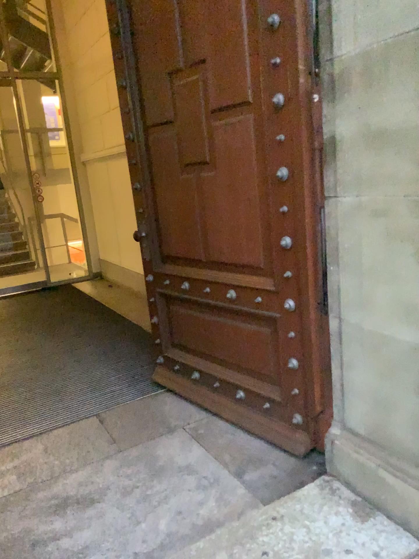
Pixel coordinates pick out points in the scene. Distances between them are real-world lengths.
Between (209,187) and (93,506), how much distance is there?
1.62m

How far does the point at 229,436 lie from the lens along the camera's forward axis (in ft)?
8.20

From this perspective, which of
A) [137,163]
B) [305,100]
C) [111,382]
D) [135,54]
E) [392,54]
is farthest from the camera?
[111,382]

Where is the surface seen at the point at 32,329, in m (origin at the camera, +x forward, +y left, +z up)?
(4.57, 1.73, -0.55)

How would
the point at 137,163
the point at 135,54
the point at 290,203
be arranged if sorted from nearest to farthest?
the point at 290,203 < the point at 135,54 < the point at 137,163

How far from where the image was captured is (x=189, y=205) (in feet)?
8.59

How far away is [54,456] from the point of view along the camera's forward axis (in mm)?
2461

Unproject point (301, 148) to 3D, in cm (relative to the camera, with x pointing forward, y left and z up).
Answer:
(195, -39, 53)

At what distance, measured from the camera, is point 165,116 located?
2.61m

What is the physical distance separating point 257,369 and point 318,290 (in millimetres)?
668

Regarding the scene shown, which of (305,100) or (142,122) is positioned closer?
(305,100)

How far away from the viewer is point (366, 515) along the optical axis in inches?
72.2

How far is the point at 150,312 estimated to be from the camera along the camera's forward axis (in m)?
3.21

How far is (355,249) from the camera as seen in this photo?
5.90ft

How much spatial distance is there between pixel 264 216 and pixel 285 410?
3.28ft

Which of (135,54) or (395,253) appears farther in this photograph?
(135,54)

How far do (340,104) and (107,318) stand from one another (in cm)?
353

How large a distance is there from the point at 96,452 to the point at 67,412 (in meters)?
0.55

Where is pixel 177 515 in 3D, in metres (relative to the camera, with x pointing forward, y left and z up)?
(1.95, 0.13, -1.02)

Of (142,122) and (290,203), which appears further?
(142,122)

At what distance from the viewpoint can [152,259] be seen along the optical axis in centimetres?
304

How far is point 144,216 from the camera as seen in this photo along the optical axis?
3.04 meters

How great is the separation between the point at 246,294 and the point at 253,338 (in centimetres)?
24
